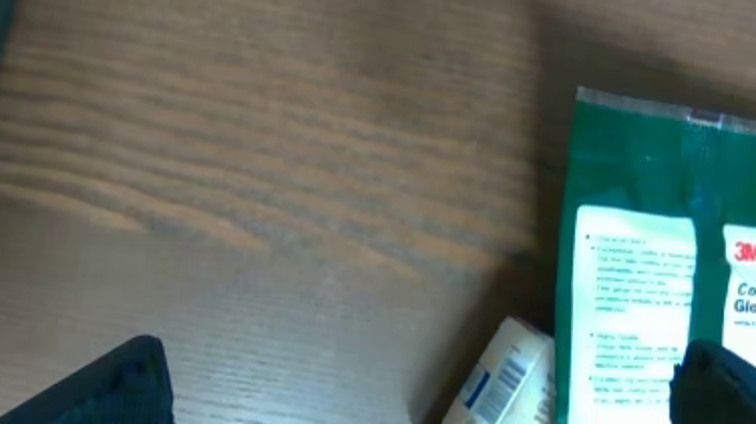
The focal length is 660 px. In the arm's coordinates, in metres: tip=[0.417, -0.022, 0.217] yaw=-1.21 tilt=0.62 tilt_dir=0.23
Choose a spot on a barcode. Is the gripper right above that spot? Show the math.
Barcode: at (499, 394)
Spot straight below the gripper: (370, 288)
Offset right in the picture ~ 0.050 m
Offset up in the picture ~ -0.038 m
Picture right, in the arm's axes = (cos(yaw), sin(yaw)) = (cos(-1.21), sin(-1.21)) = (0.353, -0.936)
Picture up, in the arm's axes = (-sin(yaw), cos(yaw)) = (0.936, 0.353)
Move = offset right * picture right + offset up * picture up = 0.050 * (0.353, -0.936) + (-0.038) * (0.936, 0.353) = (-0.018, -0.060) m
Goal = tip + move = (0.417, -0.022) + (-0.018, -0.060) = (0.399, -0.082) m
Distance to move = sqrt((-0.018)**2 + (-0.060)**2) = 0.063 m
Lined up (within 0.02 m)? 0.063 >= 0.02, so no
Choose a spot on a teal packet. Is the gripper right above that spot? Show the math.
Teal packet: at (690, 214)
Spot straight below the gripper: (370, 288)
Offset right in the picture ~ 0.123 m
Offset up in the picture ~ 0.034 m
Picture right, in the arm's axes = (cos(yaw), sin(yaw)) = (cos(-1.21), sin(-1.21)) = (0.353, -0.936)
Picture up, in the arm's axes = (-sin(yaw), cos(yaw)) = (0.936, 0.353)
Move = offset right * picture right + offset up * picture up = 0.123 * (0.353, -0.936) + 0.034 * (0.936, 0.353) = (0.075, -0.103) m
Goal = tip + move = (0.417, -0.022) + (0.075, -0.103) = (0.492, -0.125) m
Distance to move = sqrt(0.075**2 + (-0.103)**2) = 0.127 m
Lined up (within 0.02 m)? 0.127 >= 0.02, so no
